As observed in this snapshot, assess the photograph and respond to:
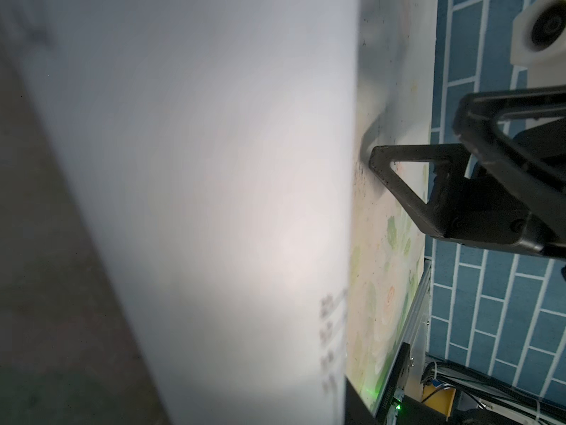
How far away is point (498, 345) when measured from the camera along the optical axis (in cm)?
50.7

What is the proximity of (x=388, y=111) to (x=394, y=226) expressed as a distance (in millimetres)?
119

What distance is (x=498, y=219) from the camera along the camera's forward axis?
0.140 m

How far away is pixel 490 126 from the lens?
0.109 m

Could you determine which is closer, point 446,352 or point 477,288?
point 477,288

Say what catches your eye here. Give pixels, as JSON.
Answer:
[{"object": "sheet", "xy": [201, 202]}]

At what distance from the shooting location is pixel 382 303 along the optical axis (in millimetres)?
268

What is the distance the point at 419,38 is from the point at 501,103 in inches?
8.57

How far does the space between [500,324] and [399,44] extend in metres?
0.564

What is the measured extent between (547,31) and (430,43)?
20.6 cm

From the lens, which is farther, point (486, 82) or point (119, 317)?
point (486, 82)

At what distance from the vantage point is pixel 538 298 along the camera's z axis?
1.427ft

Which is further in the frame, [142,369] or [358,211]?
[358,211]

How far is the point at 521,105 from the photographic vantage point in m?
0.107

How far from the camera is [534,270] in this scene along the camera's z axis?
427 millimetres

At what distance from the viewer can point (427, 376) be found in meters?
0.609

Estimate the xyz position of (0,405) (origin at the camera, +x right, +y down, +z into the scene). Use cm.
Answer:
(-5.7, 3.6, 4.3)

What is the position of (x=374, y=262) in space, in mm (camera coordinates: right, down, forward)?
(88, 46, 229)
